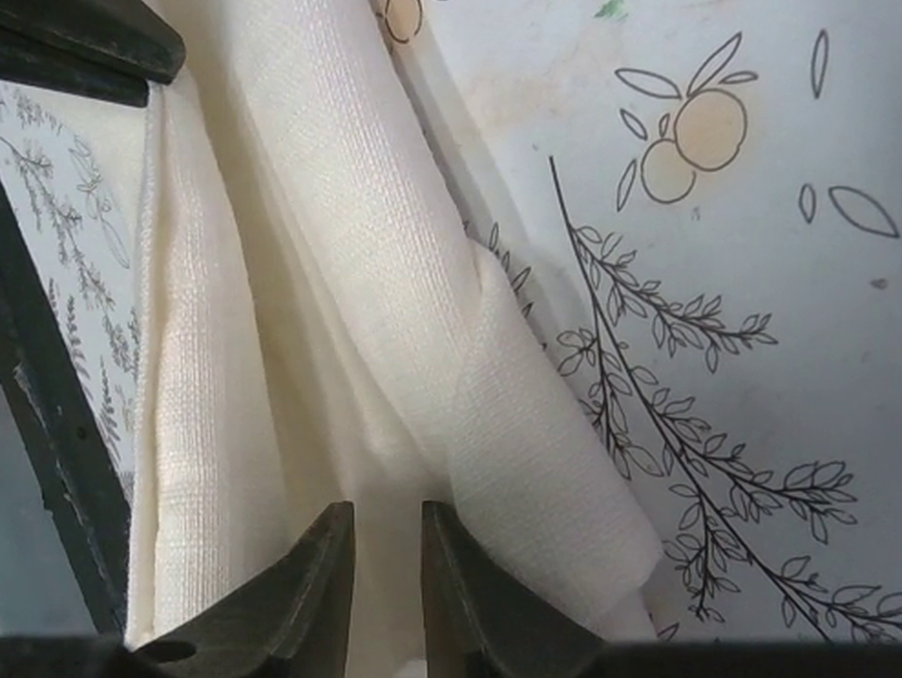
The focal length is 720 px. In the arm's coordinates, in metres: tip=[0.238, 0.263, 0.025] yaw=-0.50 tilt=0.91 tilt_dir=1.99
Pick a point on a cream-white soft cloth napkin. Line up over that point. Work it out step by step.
Cream-white soft cloth napkin: pixel (338, 348)
Where the gripper would land: (407, 511)
Error right in the picture: about -0.021 m
Error up in the picture: about 0.032 m
Picture right, in the arm's axes = (cos(yaw), sin(yaw)) = (cos(-0.50), sin(-0.50)) = (0.878, -0.479)
Picture up, in the arm's axes = (-sin(yaw), cos(yaw)) = (0.479, 0.878)
Move = error right * picture right + error up * picture up = -0.021 * (0.878, -0.479) + 0.032 * (0.479, 0.878) = (-0.003, 0.038) m
New position = tip + move = (0.238, 0.263) + (-0.003, 0.038) = (0.235, 0.301) m
Length of the move = sqrt((-0.003)^2 + 0.038^2) = 0.038 m
Lined up to begin with (within 0.02 m)? 0.038 >= 0.02, so no
